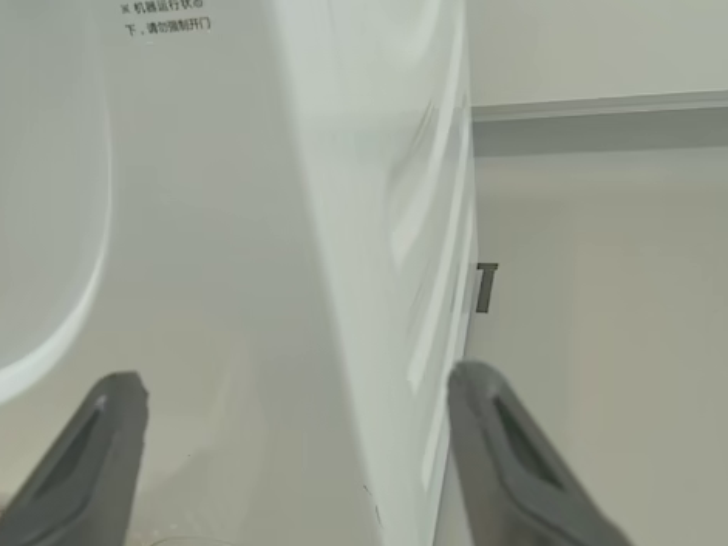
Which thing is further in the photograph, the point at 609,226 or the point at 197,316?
the point at 609,226

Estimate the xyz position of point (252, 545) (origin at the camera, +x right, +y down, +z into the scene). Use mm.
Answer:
(-61, 149, 405)

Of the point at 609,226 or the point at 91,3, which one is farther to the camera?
the point at 609,226

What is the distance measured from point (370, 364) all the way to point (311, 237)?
0.091 m

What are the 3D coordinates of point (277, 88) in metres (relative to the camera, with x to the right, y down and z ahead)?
(-0.027, -0.057, 0.236)

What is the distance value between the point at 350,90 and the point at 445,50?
0.820 feet

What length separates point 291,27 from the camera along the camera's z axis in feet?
0.761

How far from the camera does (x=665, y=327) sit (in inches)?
27.20

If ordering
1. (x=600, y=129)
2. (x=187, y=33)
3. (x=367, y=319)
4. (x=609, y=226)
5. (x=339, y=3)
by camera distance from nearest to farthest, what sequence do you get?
(x=187, y=33) → (x=339, y=3) → (x=367, y=319) → (x=609, y=226) → (x=600, y=129)

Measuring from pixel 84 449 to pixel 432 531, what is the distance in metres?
0.448

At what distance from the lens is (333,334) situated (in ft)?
0.970

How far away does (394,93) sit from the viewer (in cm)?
37.3

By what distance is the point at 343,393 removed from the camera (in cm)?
31.5

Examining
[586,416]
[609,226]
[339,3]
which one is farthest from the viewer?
[609,226]

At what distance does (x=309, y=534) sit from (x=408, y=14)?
0.892 feet

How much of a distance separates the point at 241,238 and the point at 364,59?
0.094 metres

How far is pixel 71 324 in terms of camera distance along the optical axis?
0.332 metres

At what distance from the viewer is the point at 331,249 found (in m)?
0.279

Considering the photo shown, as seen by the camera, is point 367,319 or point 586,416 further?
point 586,416

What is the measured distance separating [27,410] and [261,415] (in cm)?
13.2

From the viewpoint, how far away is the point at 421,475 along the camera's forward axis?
18.51 inches

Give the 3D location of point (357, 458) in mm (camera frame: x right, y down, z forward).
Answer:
(-3, 84, 340)

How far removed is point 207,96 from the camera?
24.1cm
